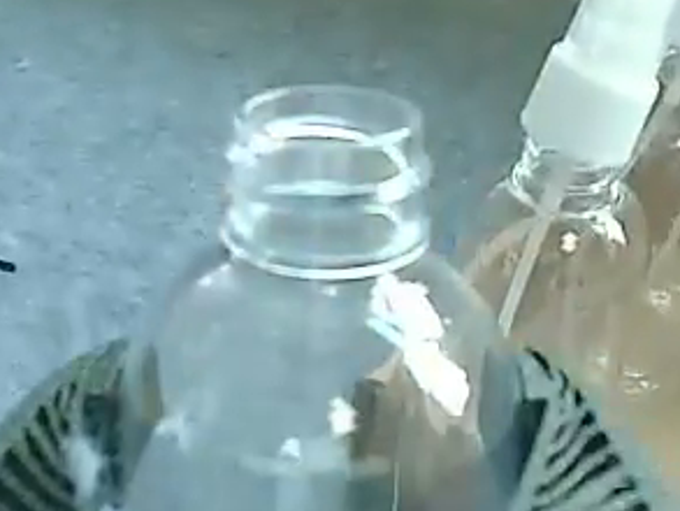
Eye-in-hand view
Work out which of the spot at pixel x=521, y=94 and the spot at pixel x=61, y=474 is closer to the camera.
Answer: The spot at pixel x=61, y=474
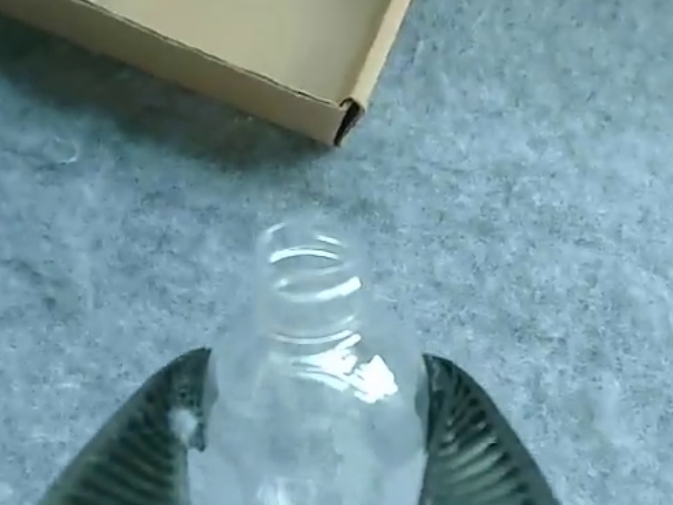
Work out which of the spot at pixel x=469, y=498 and the spot at pixel x=262, y=200 is closer to the camera.
Answer: The spot at pixel x=469, y=498
